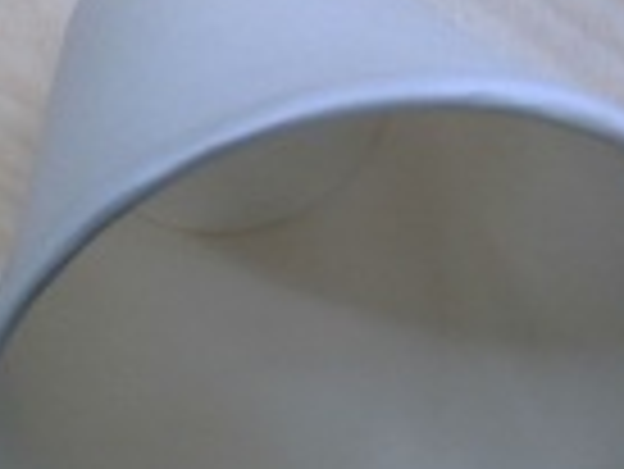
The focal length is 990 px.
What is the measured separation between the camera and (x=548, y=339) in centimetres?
10.2

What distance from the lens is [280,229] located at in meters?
0.16

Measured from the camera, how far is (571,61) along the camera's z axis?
0.581ft

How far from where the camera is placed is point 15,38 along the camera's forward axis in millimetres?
169

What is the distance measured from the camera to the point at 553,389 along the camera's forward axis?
0.329 feet

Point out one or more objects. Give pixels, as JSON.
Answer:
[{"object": "cup", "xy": [348, 425]}]
